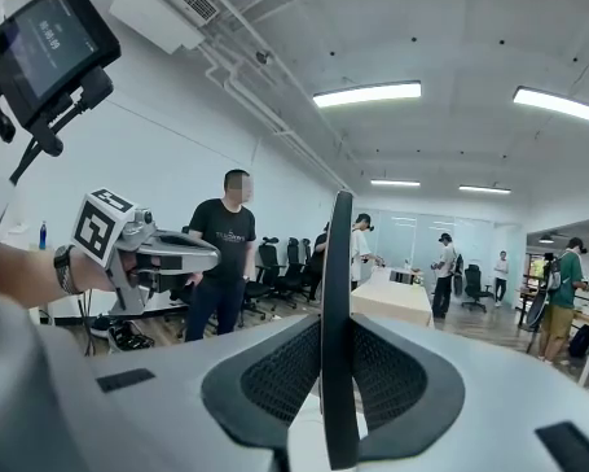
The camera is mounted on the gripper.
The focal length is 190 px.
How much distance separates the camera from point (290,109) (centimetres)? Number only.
337.1
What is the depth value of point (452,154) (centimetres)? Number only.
347.8
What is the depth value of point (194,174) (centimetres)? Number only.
245.4
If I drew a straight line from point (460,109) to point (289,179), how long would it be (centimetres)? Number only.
345.4
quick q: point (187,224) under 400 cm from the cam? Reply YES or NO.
YES
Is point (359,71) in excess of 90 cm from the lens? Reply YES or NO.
YES
